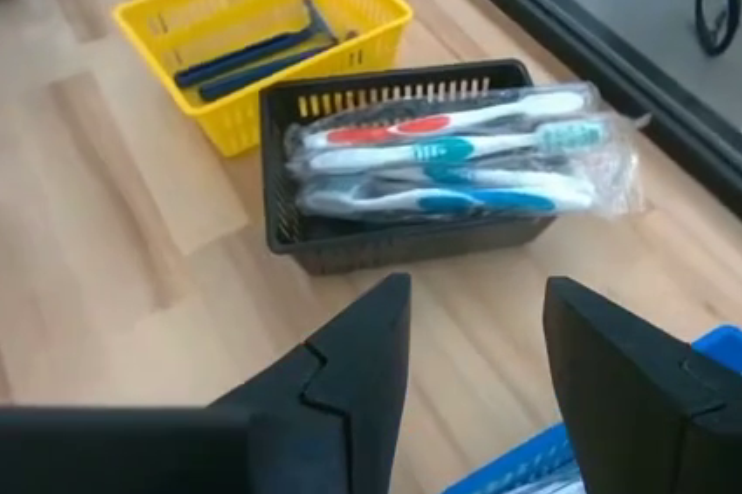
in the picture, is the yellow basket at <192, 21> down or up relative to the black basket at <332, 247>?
Up

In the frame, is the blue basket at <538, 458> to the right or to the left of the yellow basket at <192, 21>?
Right

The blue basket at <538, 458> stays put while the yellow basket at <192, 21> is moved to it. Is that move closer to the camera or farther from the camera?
Closer

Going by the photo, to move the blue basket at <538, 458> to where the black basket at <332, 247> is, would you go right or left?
Left

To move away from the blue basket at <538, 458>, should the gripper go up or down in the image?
Up

